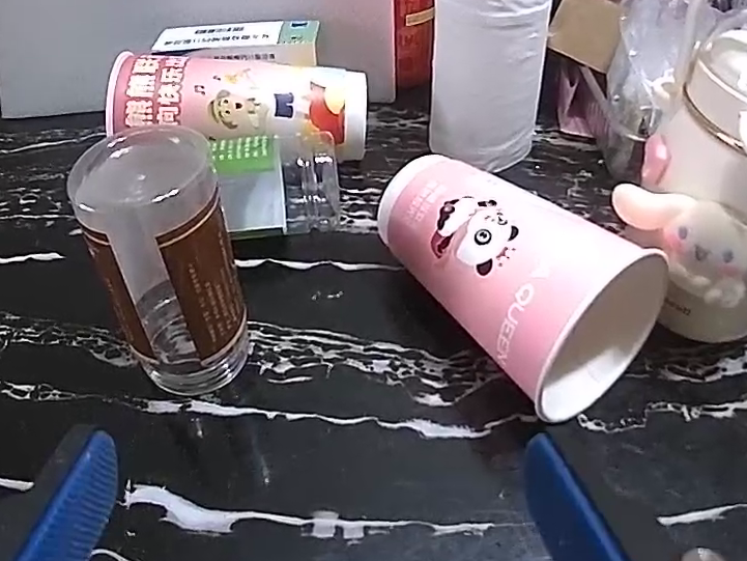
<question>With pixel rows counted downward from the top edge, which has the larger row number, the cream kettle-shaped bottle at (740, 176) or the pink paper cup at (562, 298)?</question>
<answer>the pink paper cup</answer>
<question>To narrow the gap between the pink paper cup and the cream kettle-shaped bottle at (740, 176) by nudging only the cream kettle-shaped bottle at (740, 176), which side of the cream kettle-shaped bottle at (740, 176) do you touch, right or left, in the camera's view?</question>
<answer>right</answer>
<question>In a pixel editor, which arrow, right or left, would you hold to drag a marker placed on the cream kettle-shaped bottle at (740, 176) over to the pink paper cup?</question>
<answer>left</answer>
